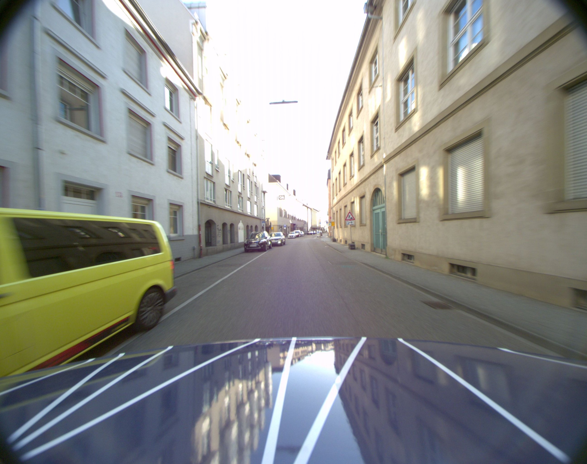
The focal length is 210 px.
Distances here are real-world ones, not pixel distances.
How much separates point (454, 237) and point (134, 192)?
429 inches

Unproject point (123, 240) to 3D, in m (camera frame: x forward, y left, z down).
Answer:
(3.22, 2.67, 0.10)

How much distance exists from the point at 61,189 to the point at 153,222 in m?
3.22

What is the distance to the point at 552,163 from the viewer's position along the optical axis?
3.72 metres

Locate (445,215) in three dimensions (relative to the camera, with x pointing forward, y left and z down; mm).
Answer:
(6425, -4711, -591)

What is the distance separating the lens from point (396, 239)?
9548 mm

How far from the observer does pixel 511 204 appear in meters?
4.48

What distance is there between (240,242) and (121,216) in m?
13.5

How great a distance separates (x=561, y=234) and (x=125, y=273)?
727 cm

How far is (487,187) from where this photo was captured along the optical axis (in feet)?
16.2

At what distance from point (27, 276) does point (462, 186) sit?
8600 millimetres

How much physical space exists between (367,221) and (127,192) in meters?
12.7

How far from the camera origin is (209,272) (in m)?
9.14

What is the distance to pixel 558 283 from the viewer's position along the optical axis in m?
3.70

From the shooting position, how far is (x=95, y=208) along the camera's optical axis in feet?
20.6

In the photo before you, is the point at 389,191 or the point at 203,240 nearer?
the point at 389,191

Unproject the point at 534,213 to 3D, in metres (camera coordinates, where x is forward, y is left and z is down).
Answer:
(4.04, -4.71, -0.40)

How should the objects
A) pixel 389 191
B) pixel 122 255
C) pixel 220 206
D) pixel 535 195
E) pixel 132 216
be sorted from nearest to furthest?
pixel 122 255 < pixel 535 195 < pixel 132 216 < pixel 389 191 < pixel 220 206

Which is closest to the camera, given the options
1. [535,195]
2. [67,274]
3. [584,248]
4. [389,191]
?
[67,274]

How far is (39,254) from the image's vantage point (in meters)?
2.05

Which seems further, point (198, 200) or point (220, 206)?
point (220, 206)

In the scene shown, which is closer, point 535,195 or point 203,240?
point 535,195

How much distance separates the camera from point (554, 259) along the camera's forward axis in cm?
375
